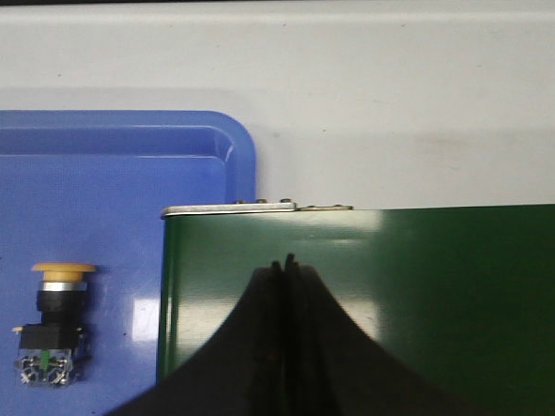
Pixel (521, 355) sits 25 centimeters from the camera.
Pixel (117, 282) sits 32 centimeters from the camera.
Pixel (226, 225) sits 26 centimeters from the camera.
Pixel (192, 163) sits 34 centimeters from the camera.
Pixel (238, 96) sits 36 centimeters from the camera.
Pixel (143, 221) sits 33 centimeters from the camera.
